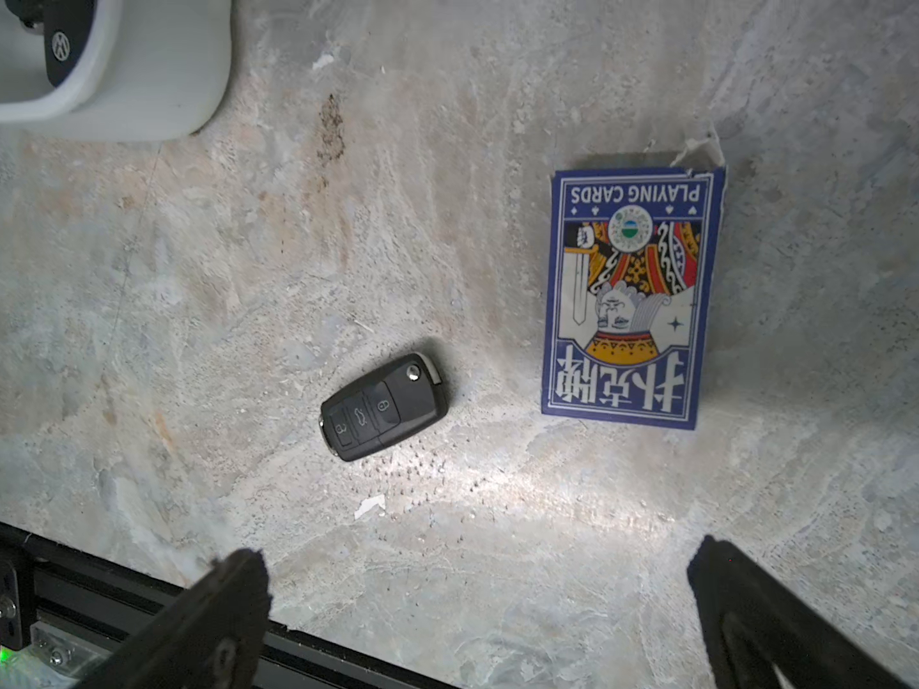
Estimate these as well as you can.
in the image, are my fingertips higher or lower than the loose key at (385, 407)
In the image, the fingertips appear lower than the loose key at (385, 407).

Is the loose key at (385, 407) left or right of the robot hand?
Confirmed: left.

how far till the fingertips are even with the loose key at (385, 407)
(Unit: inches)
Something like 4.5 in.

